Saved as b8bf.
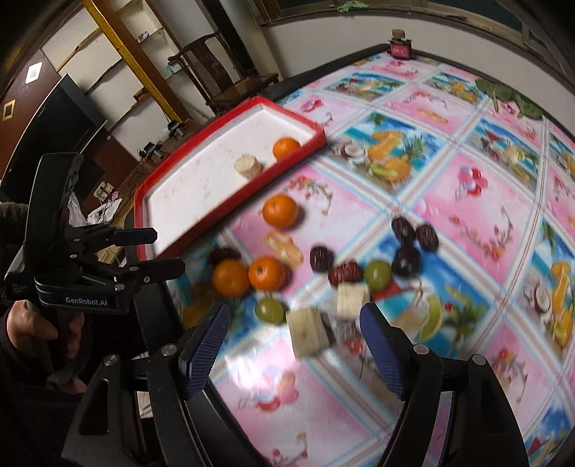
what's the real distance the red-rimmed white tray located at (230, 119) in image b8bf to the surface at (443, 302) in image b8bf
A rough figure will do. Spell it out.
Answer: forty-three centimetres
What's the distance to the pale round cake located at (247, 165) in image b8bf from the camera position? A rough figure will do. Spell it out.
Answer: twenty-seven centimetres
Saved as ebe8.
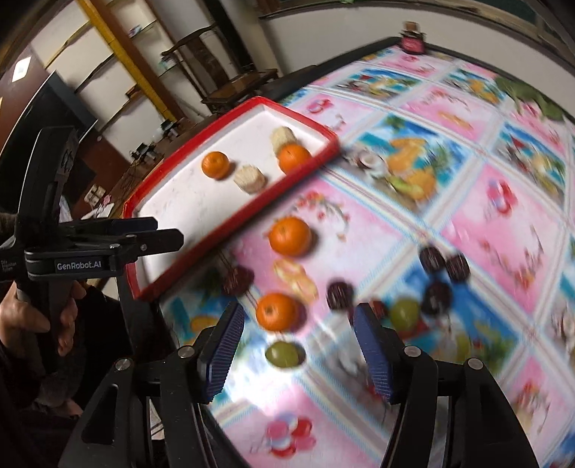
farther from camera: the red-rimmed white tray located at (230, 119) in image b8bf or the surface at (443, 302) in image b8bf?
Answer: the red-rimmed white tray located at (230, 119) in image b8bf
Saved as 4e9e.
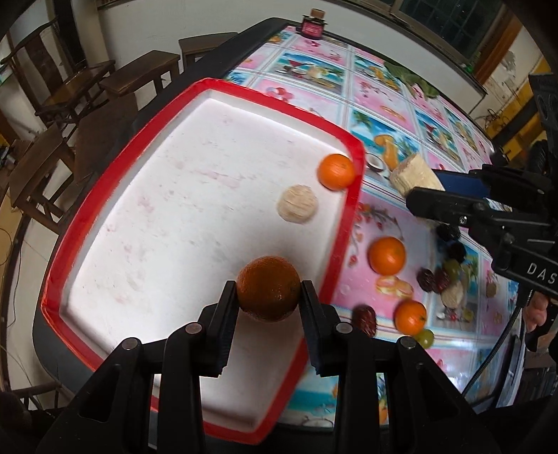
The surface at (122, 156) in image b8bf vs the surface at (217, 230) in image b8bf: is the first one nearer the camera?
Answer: no
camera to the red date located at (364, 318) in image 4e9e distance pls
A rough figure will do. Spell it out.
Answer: sixteen centimetres
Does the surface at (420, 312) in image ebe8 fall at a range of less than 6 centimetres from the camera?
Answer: no
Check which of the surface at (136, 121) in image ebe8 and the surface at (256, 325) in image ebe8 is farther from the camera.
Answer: the surface at (136, 121) in image ebe8
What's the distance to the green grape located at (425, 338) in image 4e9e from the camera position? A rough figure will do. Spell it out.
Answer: sixteen centimetres
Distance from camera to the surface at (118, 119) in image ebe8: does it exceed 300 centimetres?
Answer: no
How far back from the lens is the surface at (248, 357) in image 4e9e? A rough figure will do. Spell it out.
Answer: fourteen centimetres
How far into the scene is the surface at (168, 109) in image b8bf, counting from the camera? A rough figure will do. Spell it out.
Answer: one hundred forty-four centimetres
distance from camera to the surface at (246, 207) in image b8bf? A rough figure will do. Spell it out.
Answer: twenty-seven centimetres
